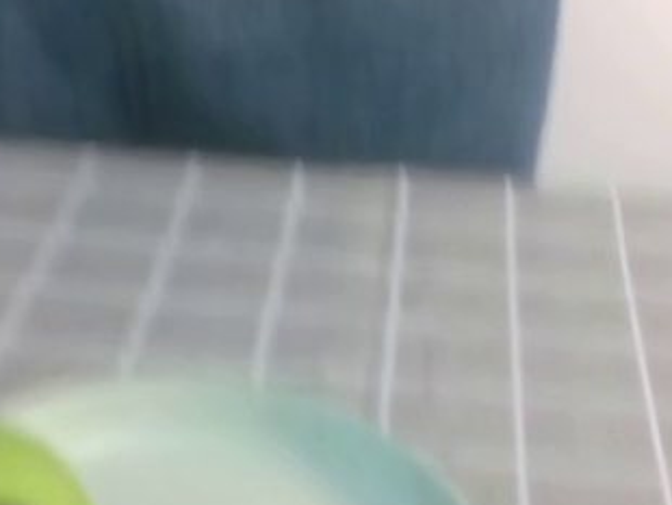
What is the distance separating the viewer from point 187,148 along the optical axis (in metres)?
0.672

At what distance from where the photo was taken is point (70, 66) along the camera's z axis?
0.650 meters

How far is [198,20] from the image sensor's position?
627 mm

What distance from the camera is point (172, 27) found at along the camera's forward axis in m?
0.629
